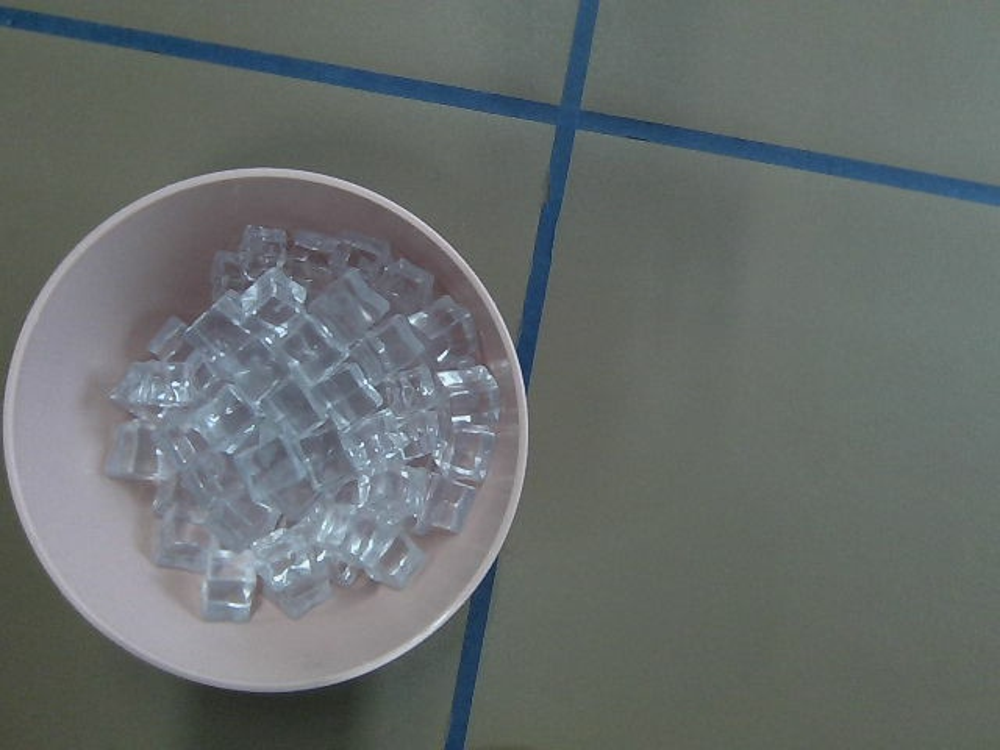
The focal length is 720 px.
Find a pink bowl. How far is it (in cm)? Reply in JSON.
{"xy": [136, 272], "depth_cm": 30.5}
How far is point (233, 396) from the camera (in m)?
0.316
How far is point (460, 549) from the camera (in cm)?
31.4
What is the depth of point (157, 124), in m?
0.370
